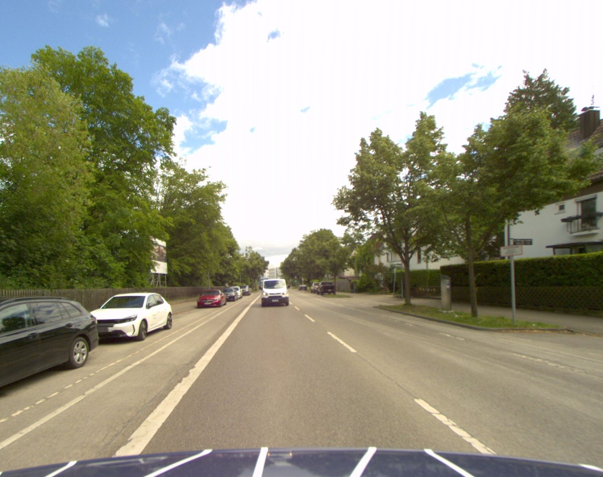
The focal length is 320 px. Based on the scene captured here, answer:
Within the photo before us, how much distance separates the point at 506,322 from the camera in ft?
40.6

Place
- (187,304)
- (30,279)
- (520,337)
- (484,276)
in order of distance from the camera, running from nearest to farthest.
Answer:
(520,337) → (30,279) → (484,276) → (187,304)

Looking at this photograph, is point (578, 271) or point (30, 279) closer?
point (30, 279)

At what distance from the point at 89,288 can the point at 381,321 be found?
45.3 feet

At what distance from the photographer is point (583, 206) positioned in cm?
1975

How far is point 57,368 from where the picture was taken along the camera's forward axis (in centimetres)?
503

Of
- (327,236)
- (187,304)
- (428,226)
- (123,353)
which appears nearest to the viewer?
(123,353)

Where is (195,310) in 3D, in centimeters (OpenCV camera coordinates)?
(-785, 525, 2220)

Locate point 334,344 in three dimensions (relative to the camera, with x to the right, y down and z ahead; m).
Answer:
(0.85, 2.82, 8.34)

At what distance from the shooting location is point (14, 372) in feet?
13.3

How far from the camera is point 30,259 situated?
1076cm

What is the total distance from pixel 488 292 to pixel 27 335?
19.5 meters

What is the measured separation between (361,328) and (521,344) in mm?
4444

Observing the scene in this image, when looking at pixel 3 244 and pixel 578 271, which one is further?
pixel 578 271

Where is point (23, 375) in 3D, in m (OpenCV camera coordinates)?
(-4.32, 2.08, 4.22)

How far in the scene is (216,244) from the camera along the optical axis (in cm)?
3220

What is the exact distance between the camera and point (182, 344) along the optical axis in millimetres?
8802

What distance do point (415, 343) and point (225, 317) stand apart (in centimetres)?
1056

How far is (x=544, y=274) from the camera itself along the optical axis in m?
14.6

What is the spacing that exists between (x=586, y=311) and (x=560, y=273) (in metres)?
1.75

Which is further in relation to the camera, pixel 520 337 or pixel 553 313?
pixel 553 313

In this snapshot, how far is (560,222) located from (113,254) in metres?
26.1

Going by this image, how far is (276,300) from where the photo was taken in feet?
74.0
